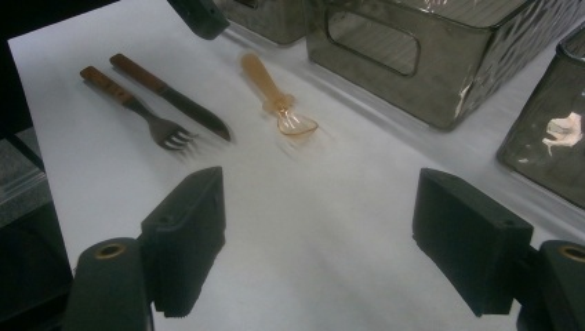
From the spot at pixel (233, 98), how far is the spot at pixel (218, 72)?
A: 7.7 centimetres
B: 3.0 centimetres
C: 4.8 centimetres
C: 4.8 centimetres
in the picture how much farther away the spot at pixel (446, 127) is than the spot at pixel (460, 28)
A: 8.0 centimetres
B: 5.0 centimetres
B: 5.0 centimetres
Distance from the spot at pixel (374, 251) to the spot at pixel (446, 127)?
A: 10.4 centimetres
B: 21.6 centimetres
A: 10.4 centimetres
which is deeper the spot at pixel (98, 233) or the spot at pixel (433, 305)
A: the spot at pixel (98, 233)
B: the spot at pixel (433, 305)
A: the spot at pixel (98, 233)
Distance of the spot at pixel (218, 72) from the lens?
A: 29.4 centimetres
B: 118.1 centimetres
C: 236.8 centimetres
D: 58.9 centimetres
A: 29.4 centimetres
Is it the case that the spot at pixel (374, 251) is closer to the camera than the spot at pixel (233, 98)?
A: No
B: Yes
B: Yes
